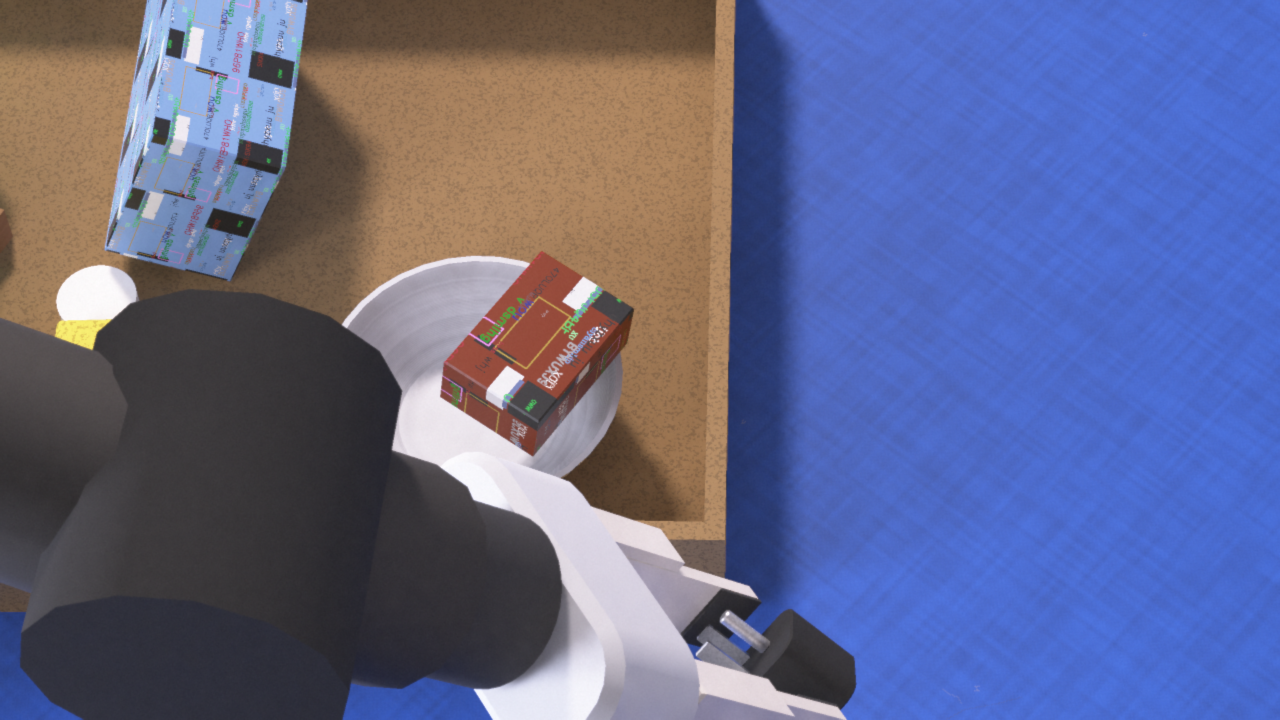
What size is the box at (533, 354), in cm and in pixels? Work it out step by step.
Physical size: about 8.3 cm
Endpoints: (478, 421), (593, 283)
Size in the image = sqrt((593 - 478)^2 + (421 - 283)^2) = 180 px
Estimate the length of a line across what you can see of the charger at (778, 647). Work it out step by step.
Physical size: about 4.4 cm
Endpoints: (726, 626), (855, 678)
Size in the image = sqrt((855 - 726)^2 + (678 - 626)^2) = 139 px
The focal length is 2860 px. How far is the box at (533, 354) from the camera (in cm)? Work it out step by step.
Depth = focal length * physical size / size in the image = 2860 * 8.3 / 180 = 131.9 cm
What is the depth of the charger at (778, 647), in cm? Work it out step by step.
Depth = focal length * physical size / size in the image = 2860 * 4.4 / 139 = 90.5 cm
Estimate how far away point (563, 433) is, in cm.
134.1
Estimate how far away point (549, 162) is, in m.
1.442
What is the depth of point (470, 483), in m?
0.838
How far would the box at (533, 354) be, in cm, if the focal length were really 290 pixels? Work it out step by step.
Depth = focal length * physical size / size in the image = 290 * 8.3 / 180 = 13.4 cm
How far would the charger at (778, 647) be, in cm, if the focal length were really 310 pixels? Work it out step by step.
Depth = focal length * physical size / size in the image = 310 * 4.4 / 139 = 9.8 cm
